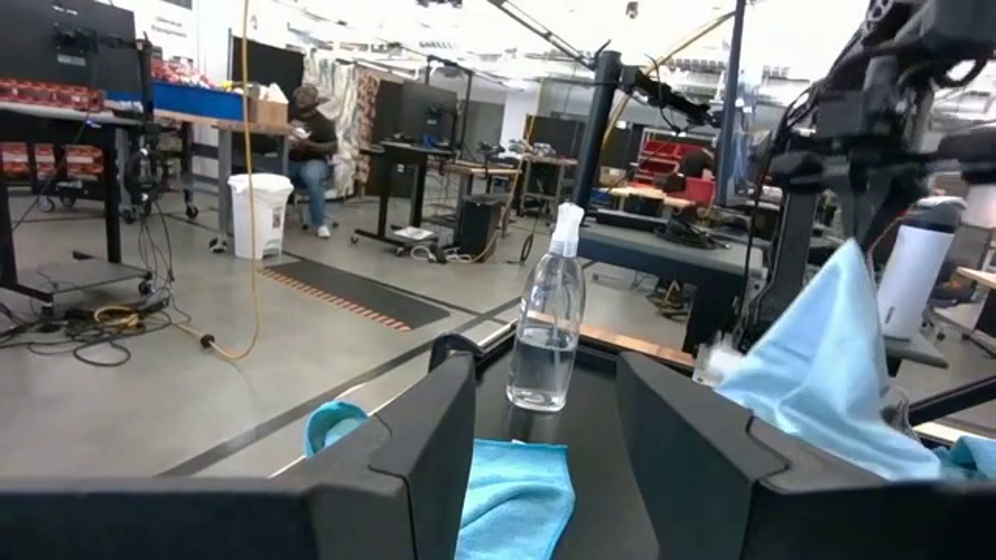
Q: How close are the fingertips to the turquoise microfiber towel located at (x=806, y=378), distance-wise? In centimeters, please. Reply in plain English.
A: Estimated at 43.6 centimetres.
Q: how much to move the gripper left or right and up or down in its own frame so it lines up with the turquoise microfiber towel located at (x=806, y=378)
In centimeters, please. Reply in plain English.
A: The gripper should go 26.3 centimetres to the right and 17.7 centimetres down.
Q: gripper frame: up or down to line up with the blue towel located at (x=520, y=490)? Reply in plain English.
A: In gripper coordinates, pointing straight at the blue towel located at (x=520, y=490) requires the gripper to move down.
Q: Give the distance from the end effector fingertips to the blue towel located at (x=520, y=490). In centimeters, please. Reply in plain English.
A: approx 37.9 centimetres
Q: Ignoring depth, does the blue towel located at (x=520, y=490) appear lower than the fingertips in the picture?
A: Yes.
